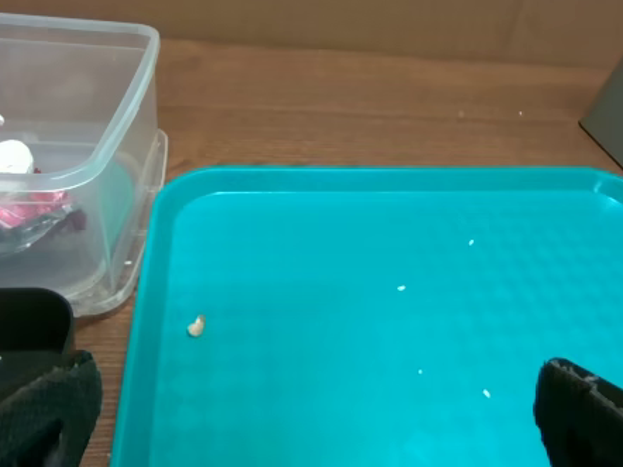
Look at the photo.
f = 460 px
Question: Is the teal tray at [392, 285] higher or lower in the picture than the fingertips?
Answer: Higher.

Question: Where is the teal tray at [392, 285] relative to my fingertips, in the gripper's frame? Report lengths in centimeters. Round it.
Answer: Right: 5 centimetres, then down: 10 centimetres, then forward: 18 centimetres.

